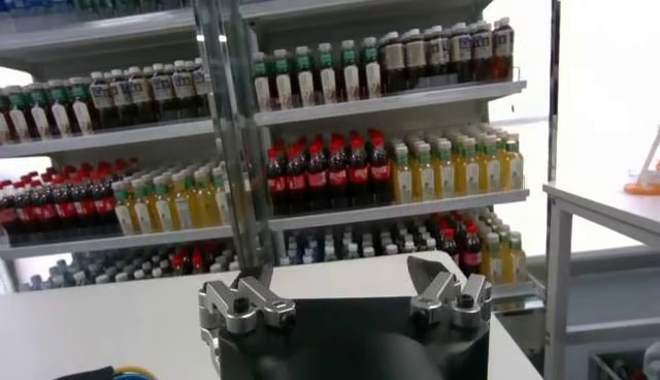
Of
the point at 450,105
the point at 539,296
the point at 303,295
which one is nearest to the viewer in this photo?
the point at 303,295

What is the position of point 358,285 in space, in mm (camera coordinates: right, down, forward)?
(38, 144, 539)

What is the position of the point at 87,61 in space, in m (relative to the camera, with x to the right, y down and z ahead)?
(-1.018, -0.546, 1.397)

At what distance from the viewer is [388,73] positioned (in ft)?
3.70

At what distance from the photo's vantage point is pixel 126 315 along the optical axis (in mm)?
532

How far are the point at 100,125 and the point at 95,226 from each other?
0.36 m

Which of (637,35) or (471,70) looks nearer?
(471,70)

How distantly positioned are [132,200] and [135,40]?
569 millimetres

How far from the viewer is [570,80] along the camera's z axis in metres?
1.48

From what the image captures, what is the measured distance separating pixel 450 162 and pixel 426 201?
15.2 centimetres

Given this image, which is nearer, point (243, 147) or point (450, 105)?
point (243, 147)

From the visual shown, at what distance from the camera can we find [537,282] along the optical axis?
118.1 cm

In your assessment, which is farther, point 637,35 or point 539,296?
point 637,35

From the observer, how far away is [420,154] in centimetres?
113.3

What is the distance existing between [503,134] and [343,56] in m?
0.60

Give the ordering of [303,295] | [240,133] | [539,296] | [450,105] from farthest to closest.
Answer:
[450,105] > [539,296] > [240,133] > [303,295]

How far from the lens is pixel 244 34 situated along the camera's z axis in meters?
1.11

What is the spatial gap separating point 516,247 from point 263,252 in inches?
34.09

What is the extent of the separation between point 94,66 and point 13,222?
2.226ft

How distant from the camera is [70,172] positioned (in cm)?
126.8

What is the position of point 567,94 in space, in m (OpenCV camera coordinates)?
(1.029, -0.438, 1.492)

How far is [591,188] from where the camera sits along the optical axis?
0.87 m

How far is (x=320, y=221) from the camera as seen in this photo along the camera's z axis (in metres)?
1.16
